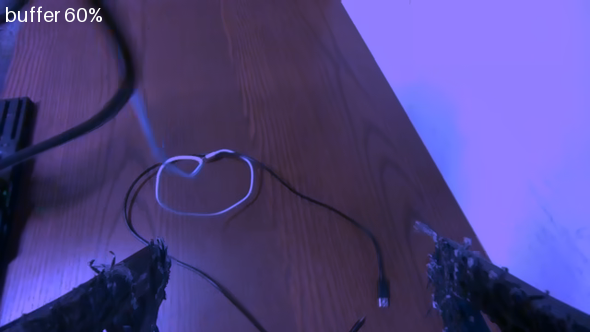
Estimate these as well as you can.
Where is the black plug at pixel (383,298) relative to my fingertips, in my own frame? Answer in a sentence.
It's 13.8 centimeters right, 30.6 centimeters down and 26.1 centimeters forward.

